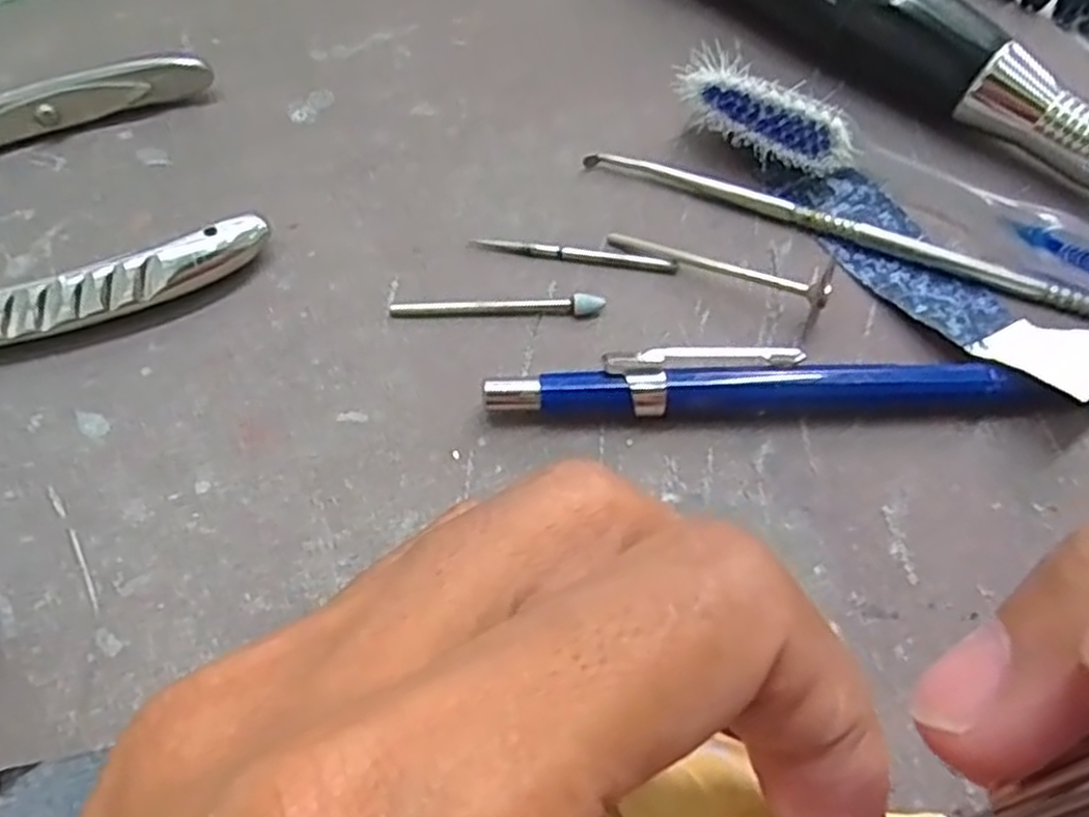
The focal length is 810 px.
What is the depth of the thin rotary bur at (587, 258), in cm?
17.0
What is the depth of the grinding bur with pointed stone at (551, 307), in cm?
16.3
